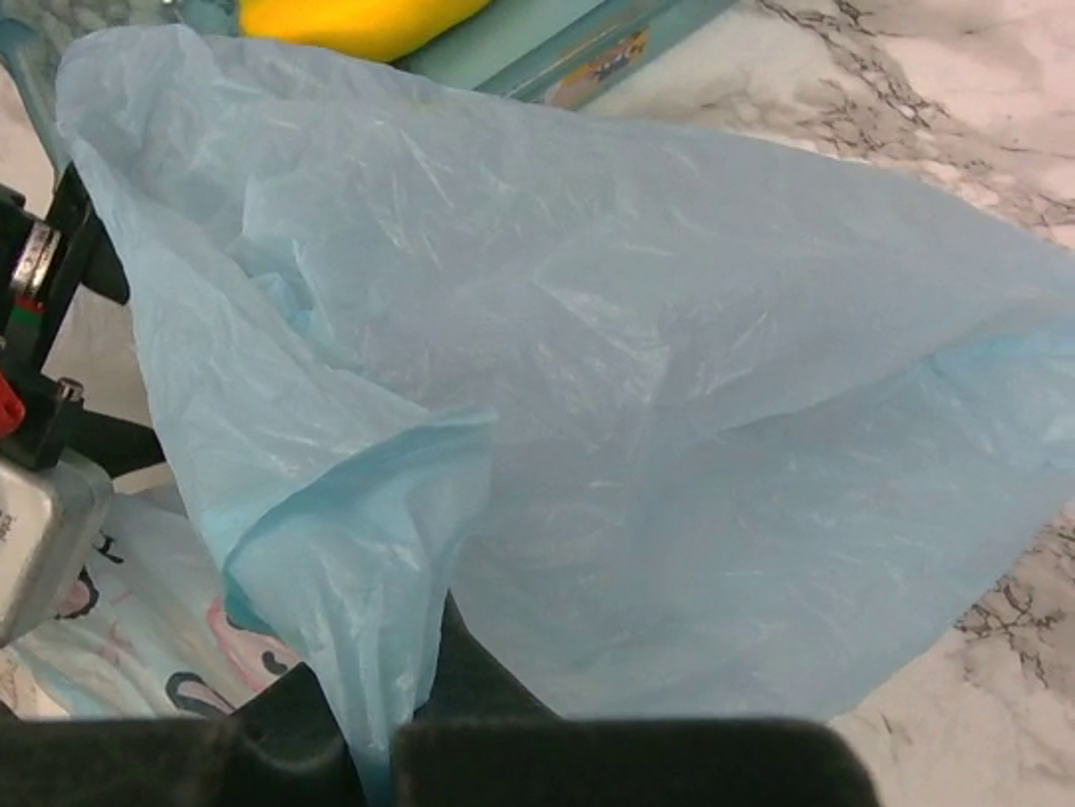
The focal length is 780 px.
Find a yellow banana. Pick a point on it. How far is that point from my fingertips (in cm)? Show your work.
Where the fingertips would meet: at (412, 584), depth ≈ 14.9 cm
Yellow banana: at (380, 30), depth ≈ 35.7 cm
Forward = object depth - fingertip depth = 35.7 - 14.9 = 20.8 cm
Right of the fingertips ≈ -2.3 cm
Down from the fingertips ≈ -22.7 cm
Total distance = √(forward² + right² + down²) = √(20.8² + (-2.3)² + (-22.7)²) = 30.9 cm
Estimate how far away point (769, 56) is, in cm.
34.2
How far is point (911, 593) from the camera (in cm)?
26.6
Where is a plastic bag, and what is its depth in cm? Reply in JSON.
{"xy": [771, 372], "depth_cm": 23.3}
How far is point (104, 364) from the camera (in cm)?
41.8
